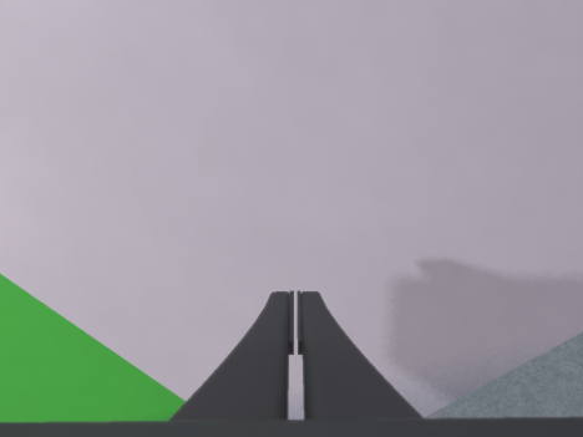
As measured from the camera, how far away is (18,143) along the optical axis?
20.8 cm

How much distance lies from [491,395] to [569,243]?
1.567 metres

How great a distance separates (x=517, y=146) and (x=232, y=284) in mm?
167

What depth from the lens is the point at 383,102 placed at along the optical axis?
19.2 cm

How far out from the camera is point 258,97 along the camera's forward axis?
0.193 meters

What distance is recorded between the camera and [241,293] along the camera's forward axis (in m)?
0.246

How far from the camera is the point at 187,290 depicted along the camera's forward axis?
0.808 ft

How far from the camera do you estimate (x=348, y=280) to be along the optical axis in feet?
0.783

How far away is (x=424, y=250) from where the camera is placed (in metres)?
0.228

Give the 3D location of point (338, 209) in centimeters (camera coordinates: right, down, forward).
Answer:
(2.5, -0.5, 21.8)

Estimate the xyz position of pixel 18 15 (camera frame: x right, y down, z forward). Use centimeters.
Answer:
(-11.9, -8.9, 18.1)

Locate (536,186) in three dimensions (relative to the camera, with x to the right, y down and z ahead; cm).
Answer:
(12.3, -1.7, 20.8)

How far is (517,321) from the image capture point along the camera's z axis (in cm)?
24.8

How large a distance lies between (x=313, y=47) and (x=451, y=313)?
0.169 metres

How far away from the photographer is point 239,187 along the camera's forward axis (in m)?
0.214
